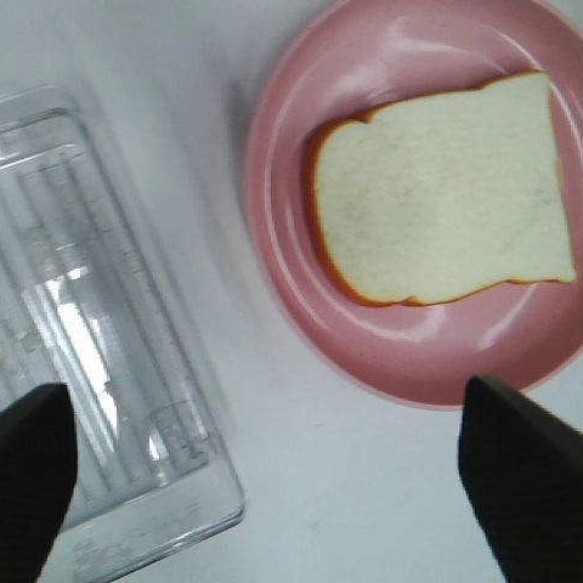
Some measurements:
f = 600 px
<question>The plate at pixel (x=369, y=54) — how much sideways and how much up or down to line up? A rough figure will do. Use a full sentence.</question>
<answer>Move 5 cm right and 6 cm up to align with the plate.</answer>
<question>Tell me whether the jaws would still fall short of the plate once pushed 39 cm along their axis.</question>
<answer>No</answer>
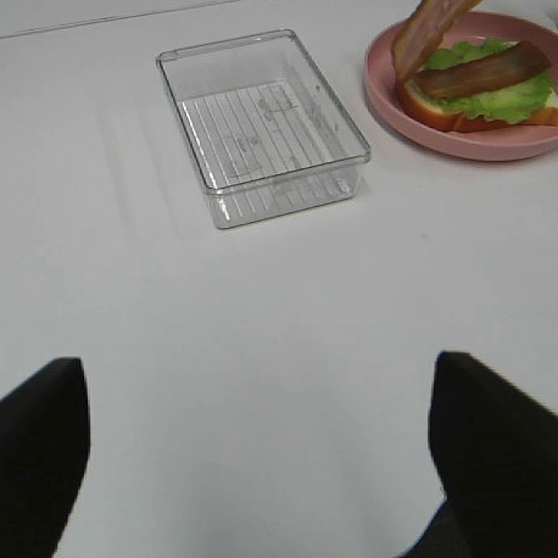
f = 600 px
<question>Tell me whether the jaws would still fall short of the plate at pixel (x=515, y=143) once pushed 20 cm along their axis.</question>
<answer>Yes</answer>
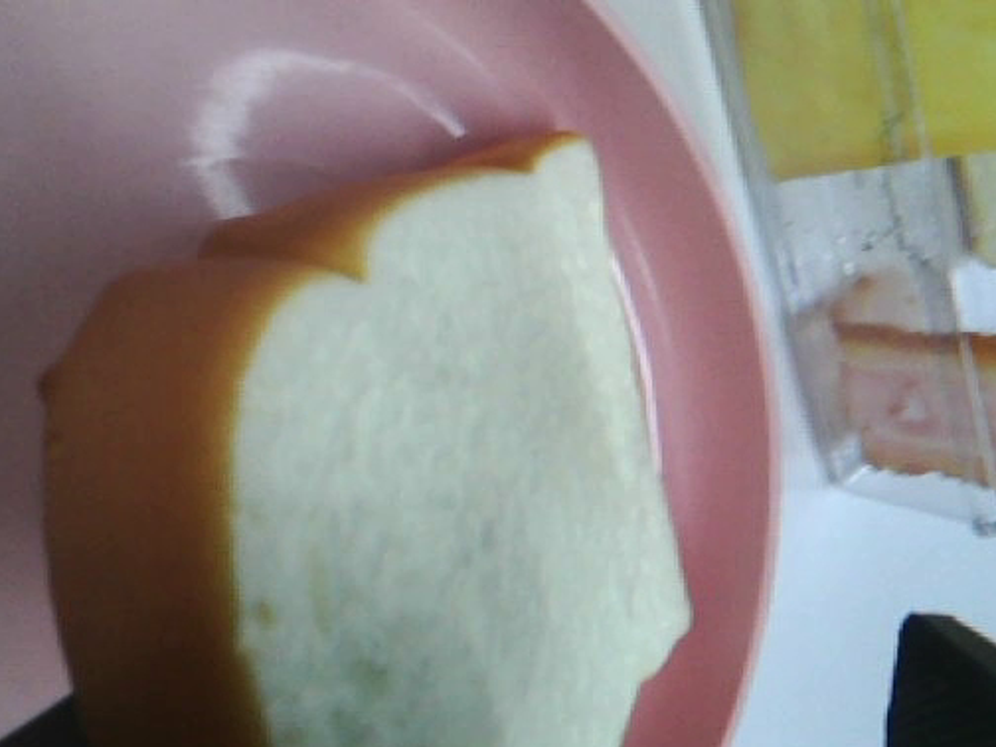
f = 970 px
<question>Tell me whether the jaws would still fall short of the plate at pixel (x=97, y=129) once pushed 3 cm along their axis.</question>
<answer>Yes</answer>
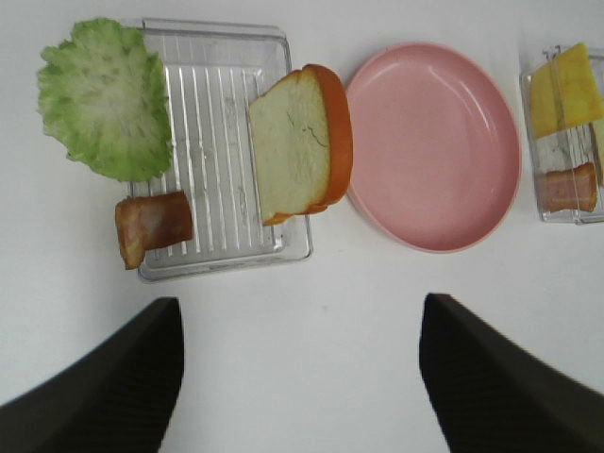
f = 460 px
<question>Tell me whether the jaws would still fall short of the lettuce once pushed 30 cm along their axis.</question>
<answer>No</answer>
